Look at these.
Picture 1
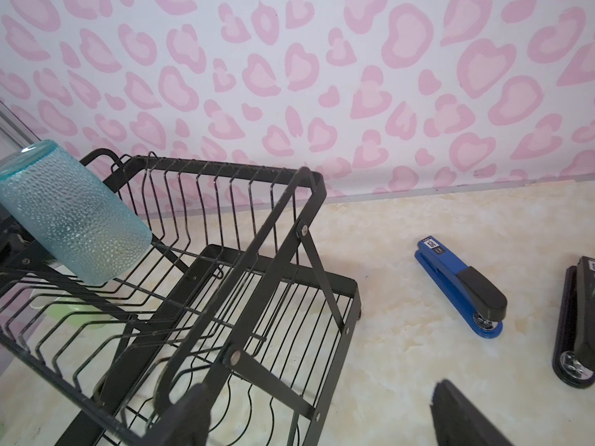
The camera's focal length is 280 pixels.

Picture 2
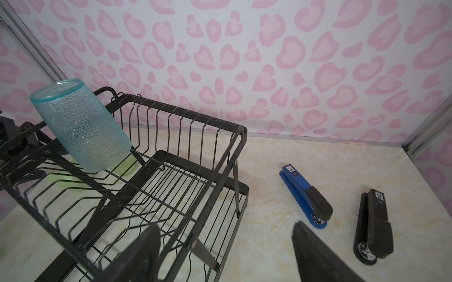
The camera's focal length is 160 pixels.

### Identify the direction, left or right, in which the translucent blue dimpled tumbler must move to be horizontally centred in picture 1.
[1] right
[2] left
1

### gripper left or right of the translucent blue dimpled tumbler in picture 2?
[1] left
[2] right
2

